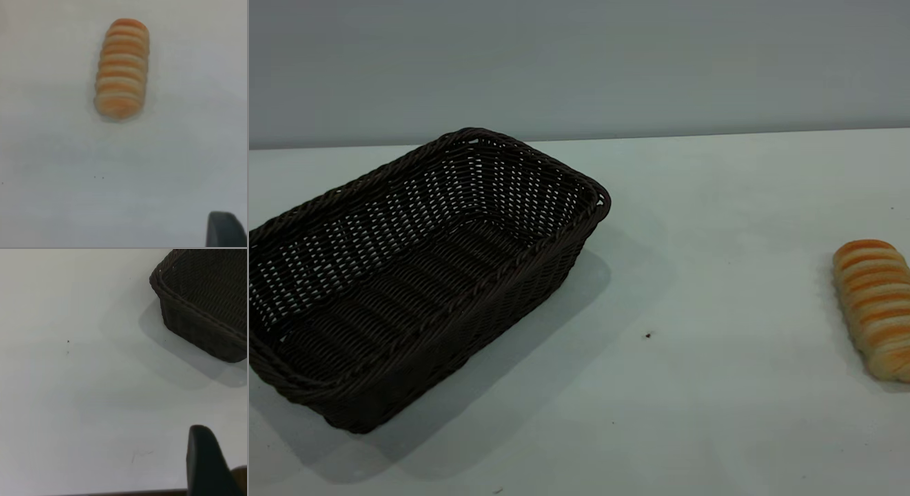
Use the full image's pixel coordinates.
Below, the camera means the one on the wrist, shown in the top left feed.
The z-distance from the camera to the bread at column 121, row 68 is 18 inches.
In the real world, the longest dimension of the bread at column 121, row 68 is about 5 inches.
